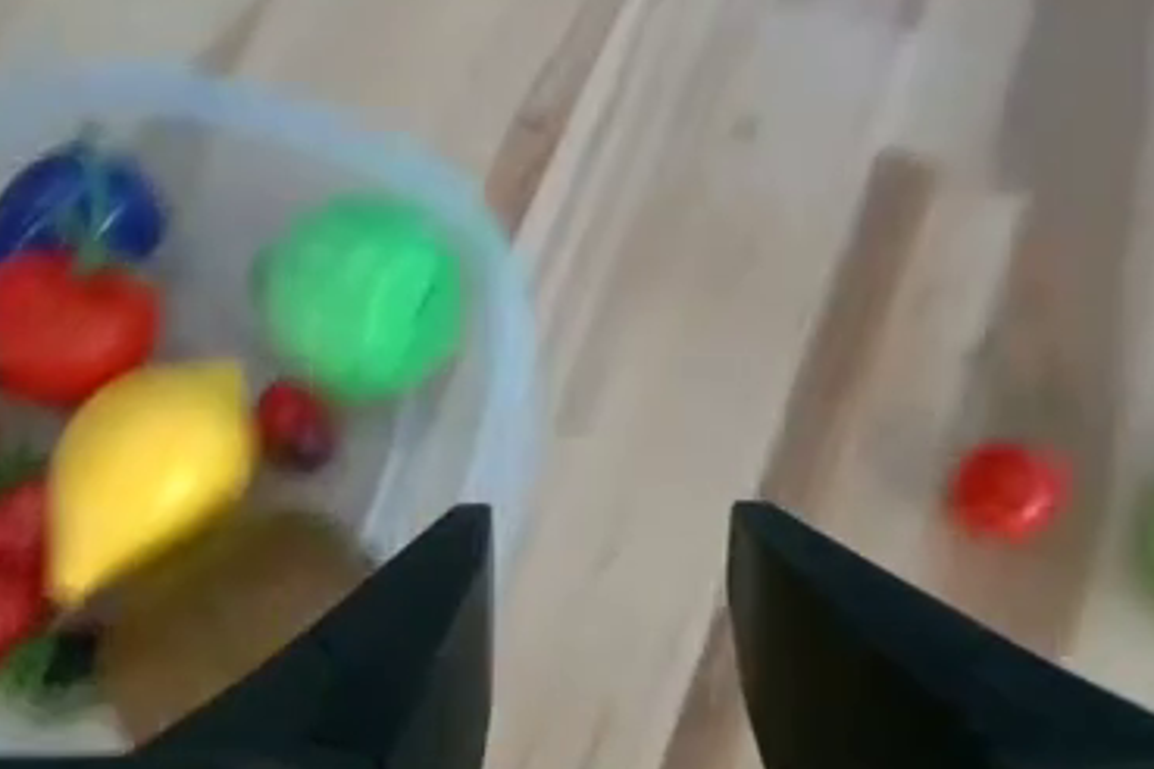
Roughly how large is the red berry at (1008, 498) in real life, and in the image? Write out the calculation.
Physical span: about 2.6 cm
Edges: (1008, 442), (1008, 542)
Span in pixels = 542 - 442 = 100 px
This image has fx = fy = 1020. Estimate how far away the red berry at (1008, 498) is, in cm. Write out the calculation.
Depth = focal length * physical span / span in pixels = 1020 * 2.6 / 100 = 26.5 cm
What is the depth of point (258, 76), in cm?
30.9
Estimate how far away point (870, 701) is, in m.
0.072
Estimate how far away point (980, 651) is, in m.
0.071
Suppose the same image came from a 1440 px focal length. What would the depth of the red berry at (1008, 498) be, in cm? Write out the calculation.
Depth = focal length * physical span / span in pixels = 1440 * 2.6 / 100 = 37.4 cm
